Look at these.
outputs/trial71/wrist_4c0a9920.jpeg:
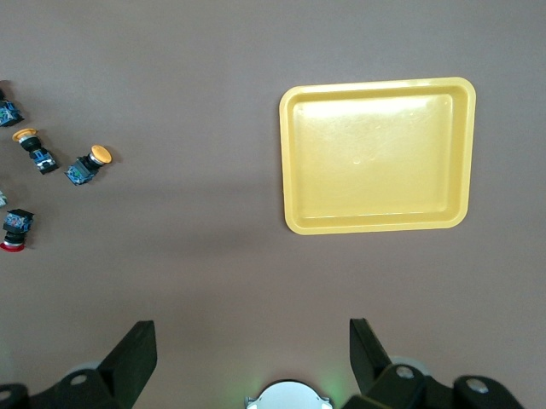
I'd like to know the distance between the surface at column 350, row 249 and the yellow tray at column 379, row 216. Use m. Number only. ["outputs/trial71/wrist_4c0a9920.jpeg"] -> 0.084
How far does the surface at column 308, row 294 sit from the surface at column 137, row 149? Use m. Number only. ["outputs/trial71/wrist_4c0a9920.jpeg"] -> 0.436
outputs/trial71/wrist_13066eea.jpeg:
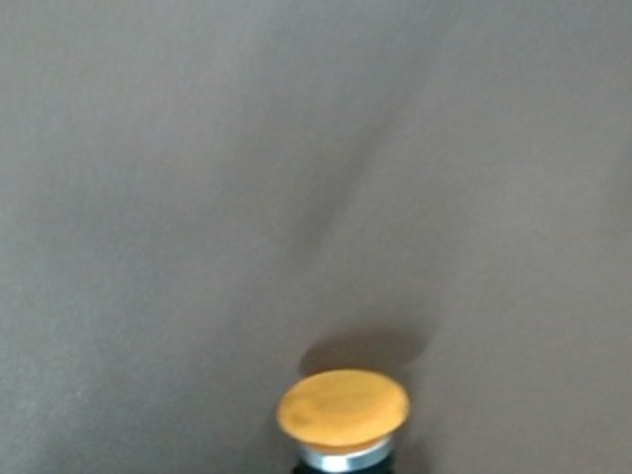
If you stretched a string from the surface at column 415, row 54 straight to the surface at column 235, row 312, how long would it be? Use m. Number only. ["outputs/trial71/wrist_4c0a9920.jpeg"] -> 0.592
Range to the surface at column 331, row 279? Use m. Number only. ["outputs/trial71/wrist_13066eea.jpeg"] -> 0.243
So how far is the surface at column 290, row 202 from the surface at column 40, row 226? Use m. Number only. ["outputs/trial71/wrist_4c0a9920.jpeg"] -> 0.502
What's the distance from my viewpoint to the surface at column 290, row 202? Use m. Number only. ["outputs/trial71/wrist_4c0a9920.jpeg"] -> 0.604
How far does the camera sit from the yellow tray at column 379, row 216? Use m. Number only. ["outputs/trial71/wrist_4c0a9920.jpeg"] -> 0.624
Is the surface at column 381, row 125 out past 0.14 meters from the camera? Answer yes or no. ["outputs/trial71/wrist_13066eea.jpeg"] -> yes
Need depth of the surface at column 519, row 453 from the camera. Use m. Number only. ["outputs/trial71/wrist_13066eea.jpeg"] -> 0.259
